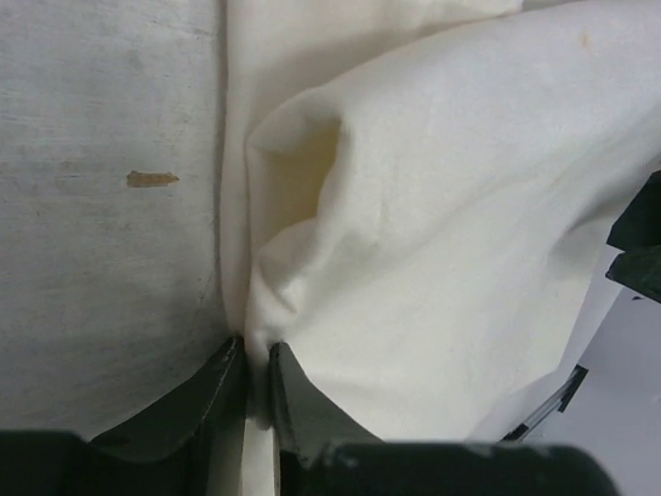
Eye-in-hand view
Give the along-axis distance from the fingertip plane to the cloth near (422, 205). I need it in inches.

0.8 inches

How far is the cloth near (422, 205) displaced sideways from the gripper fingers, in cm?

4.5 centimeters to the right

